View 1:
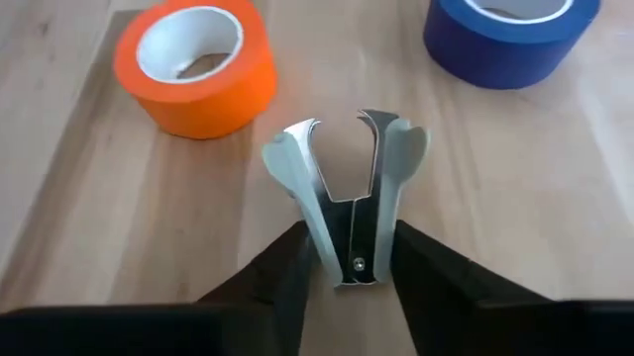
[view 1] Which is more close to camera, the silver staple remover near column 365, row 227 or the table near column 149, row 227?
The silver staple remover
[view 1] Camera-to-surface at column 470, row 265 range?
2.9 in
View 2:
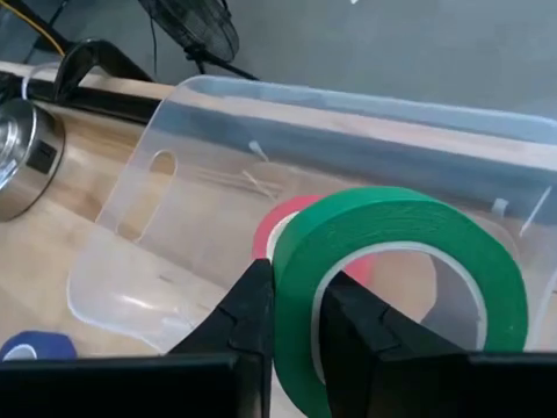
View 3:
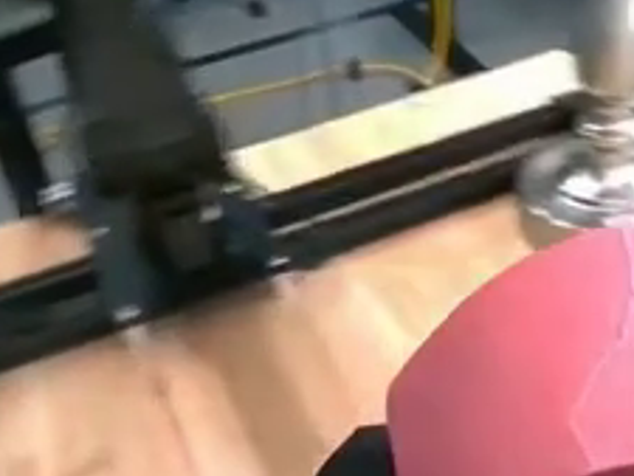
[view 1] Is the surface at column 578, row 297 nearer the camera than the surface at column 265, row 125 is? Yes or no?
Yes
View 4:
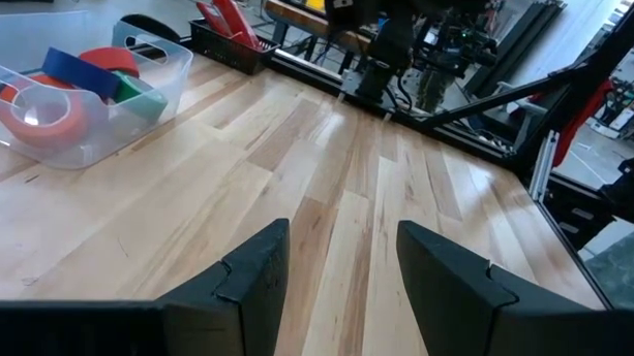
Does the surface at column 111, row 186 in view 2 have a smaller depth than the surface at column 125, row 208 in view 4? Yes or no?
No
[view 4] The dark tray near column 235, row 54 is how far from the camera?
24.4 in
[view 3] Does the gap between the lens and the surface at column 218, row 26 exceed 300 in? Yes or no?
No
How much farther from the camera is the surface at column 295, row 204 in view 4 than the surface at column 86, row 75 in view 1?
7.6 in
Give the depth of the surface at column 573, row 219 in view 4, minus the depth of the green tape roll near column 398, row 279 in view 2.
24.0 in
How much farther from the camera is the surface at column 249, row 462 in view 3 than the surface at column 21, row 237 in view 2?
7.0 in
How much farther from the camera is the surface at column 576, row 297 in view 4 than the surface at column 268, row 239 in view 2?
7.1 in
